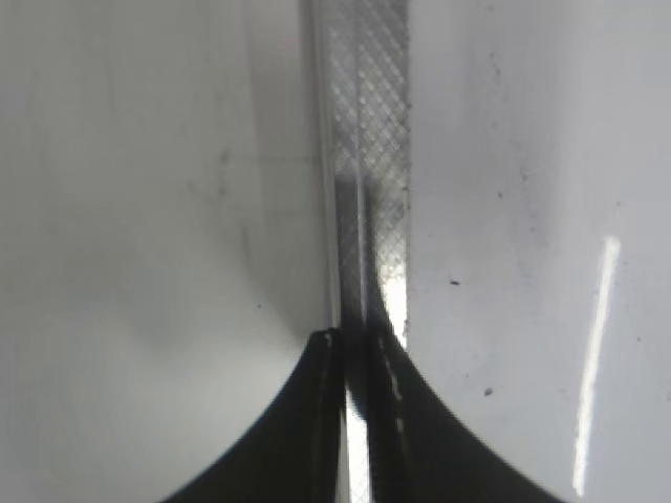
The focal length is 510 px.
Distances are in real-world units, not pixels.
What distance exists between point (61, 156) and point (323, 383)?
6.5 cm

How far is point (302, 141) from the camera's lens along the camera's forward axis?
0.104 meters

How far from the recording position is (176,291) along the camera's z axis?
0.367 feet

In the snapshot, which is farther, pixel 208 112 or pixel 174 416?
pixel 174 416

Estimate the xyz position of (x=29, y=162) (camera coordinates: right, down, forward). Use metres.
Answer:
(-0.058, -0.014, 0.098)

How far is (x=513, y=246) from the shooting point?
0.117 metres

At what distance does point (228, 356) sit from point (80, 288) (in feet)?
0.115

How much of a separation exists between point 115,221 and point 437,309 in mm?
73

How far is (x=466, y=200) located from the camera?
4.37 inches

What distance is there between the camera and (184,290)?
0.112 meters

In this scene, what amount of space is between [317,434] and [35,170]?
72 mm

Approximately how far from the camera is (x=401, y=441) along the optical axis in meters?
0.075

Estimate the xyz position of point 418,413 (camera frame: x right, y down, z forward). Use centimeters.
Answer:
(1.3, 2.9, 8.3)

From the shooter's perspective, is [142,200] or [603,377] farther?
[603,377]

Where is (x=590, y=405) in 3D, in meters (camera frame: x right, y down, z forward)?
(0.068, 0.045, 0.138)

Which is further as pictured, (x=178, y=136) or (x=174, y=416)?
(x=174, y=416)

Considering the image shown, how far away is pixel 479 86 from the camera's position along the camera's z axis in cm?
10.3

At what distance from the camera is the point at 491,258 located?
0.383 ft

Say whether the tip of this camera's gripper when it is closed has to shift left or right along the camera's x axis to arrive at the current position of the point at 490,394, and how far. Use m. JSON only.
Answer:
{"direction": "right", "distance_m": 0.036}

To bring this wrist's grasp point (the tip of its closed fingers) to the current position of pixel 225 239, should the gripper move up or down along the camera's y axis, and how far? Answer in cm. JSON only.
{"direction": "up", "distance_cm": 3.4}

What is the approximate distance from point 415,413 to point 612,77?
0.266ft

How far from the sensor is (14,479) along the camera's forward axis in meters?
0.121

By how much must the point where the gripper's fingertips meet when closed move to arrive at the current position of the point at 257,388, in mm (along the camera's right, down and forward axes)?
(-21, 1, 4)

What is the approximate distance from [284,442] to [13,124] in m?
0.075

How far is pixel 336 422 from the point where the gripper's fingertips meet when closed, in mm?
40
